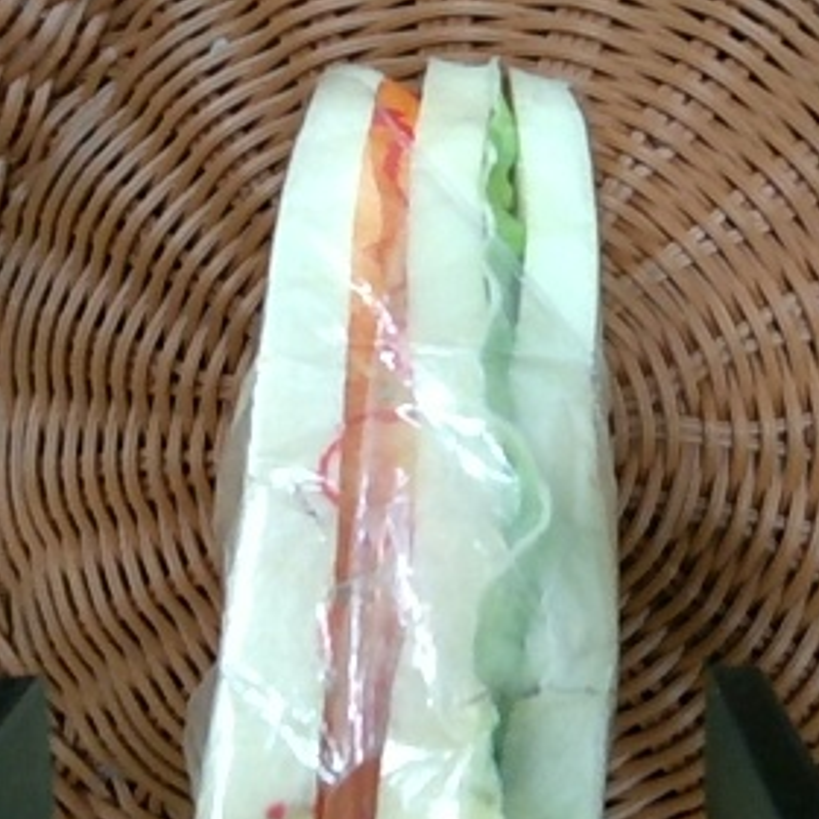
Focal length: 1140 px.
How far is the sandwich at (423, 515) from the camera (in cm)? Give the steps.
Actual size ≈ 4.9 cm
Edges: (242, 504), (615, 528)
Size in pixels = √((615 - 242)² + (528 - 504)²) = 374 px
Distance from the camera = focal length · actual size / size in pixels = 1140 · 4.9 / 374 = 14.9 cm
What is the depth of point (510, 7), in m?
0.212
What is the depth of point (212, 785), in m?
0.135
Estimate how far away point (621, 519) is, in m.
0.220
